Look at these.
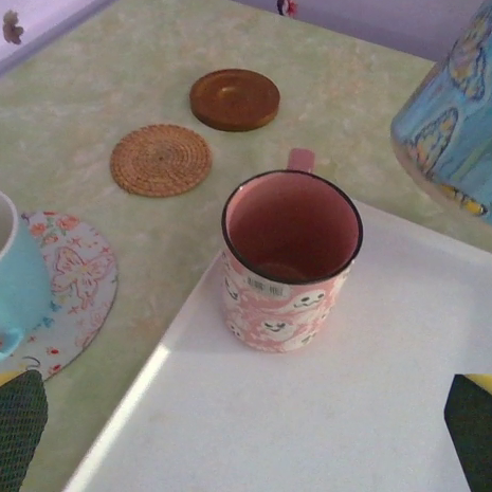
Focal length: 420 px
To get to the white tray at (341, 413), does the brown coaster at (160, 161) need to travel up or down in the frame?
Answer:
down
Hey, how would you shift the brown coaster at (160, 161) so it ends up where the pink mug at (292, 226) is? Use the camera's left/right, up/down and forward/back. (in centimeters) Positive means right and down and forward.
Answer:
(12.4, 7.3, -12.7)
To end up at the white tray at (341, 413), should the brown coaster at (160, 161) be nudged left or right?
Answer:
right
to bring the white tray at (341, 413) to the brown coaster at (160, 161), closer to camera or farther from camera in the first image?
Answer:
farther
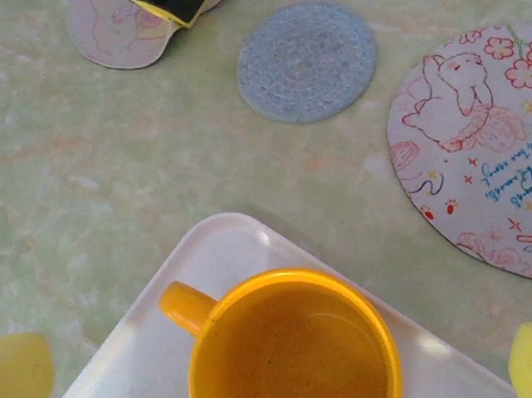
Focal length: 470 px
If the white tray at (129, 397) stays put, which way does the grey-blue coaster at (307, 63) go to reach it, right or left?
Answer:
left
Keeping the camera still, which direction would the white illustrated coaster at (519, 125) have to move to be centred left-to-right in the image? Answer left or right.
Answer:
left
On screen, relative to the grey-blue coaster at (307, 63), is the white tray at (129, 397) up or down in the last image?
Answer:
down
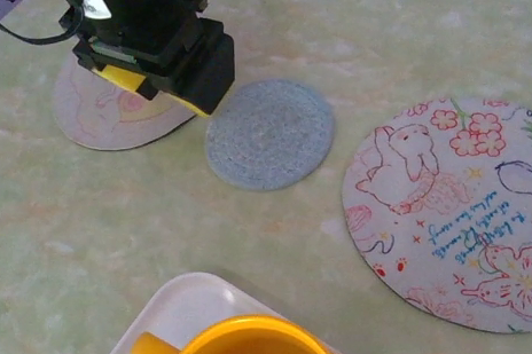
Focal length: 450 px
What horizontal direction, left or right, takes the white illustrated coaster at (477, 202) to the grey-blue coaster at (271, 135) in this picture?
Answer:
left
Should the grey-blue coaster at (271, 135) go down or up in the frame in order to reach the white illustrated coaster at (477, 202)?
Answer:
down
